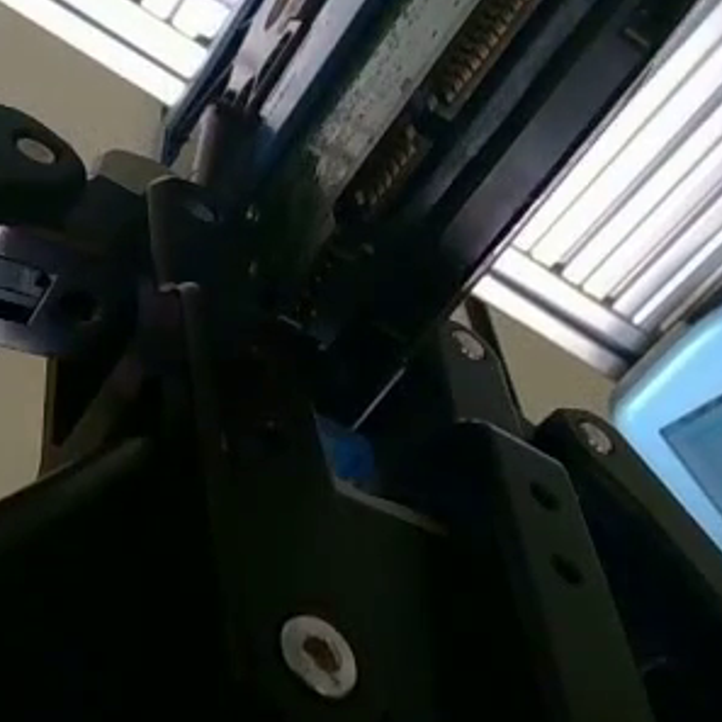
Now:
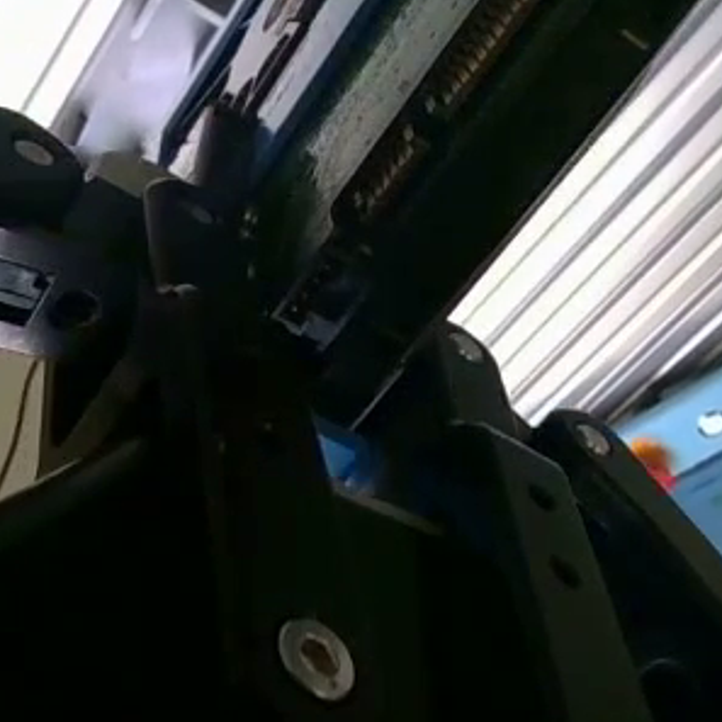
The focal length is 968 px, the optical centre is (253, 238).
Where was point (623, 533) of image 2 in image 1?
on the gripper
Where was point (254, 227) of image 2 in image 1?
moved
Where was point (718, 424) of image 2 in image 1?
out of view
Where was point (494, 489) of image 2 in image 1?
on the gripper
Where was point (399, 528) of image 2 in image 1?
on the gripper
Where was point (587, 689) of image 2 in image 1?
on the gripper
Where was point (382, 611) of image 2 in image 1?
on the gripper
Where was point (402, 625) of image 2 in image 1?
on the gripper
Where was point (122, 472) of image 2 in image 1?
on the gripper
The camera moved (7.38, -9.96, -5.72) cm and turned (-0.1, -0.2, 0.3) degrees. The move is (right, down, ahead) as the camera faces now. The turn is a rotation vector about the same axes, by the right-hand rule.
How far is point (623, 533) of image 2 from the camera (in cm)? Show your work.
In image 1: it moves with the camera, so can't triangulate
Depth: about 10.7 cm
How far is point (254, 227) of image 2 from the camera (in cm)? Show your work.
In image 1: it moved, so can't triangulate
Depth: about 13.6 cm
